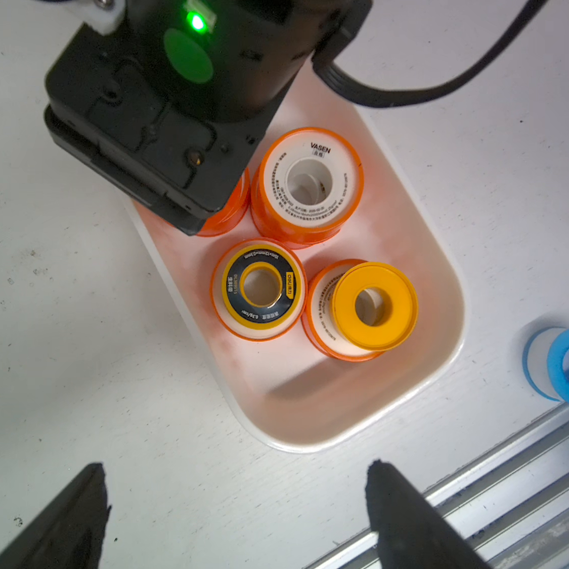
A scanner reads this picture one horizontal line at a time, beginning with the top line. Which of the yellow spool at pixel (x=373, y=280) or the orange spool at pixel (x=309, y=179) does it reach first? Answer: the orange spool
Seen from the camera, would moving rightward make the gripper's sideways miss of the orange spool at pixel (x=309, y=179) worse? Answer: no
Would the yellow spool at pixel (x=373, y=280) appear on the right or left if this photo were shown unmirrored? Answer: right
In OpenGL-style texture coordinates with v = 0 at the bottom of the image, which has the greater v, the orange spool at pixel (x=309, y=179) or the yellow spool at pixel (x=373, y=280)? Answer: the orange spool
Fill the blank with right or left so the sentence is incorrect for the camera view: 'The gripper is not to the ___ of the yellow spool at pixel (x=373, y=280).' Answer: left
